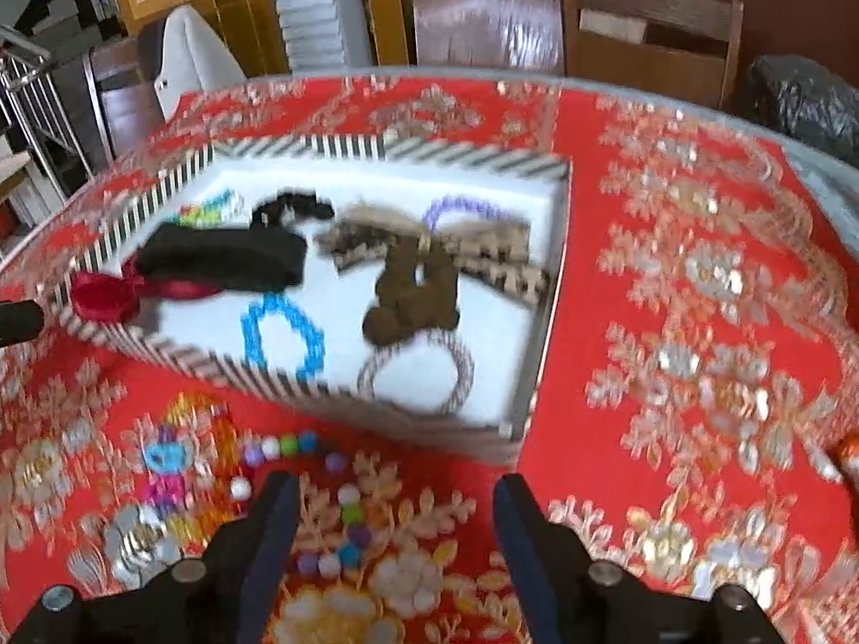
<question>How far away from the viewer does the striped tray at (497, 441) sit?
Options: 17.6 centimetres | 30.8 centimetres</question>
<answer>17.6 centimetres</answer>
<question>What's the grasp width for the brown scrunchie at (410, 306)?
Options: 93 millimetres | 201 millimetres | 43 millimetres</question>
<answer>43 millimetres</answer>
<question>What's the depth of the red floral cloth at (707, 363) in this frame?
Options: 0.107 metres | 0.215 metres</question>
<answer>0.215 metres</answer>
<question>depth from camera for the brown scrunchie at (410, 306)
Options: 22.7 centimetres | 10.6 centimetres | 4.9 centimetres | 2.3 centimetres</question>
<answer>22.7 centimetres</answer>
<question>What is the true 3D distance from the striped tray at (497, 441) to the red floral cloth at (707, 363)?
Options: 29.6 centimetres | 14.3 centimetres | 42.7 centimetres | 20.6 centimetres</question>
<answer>14.3 centimetres</answer>
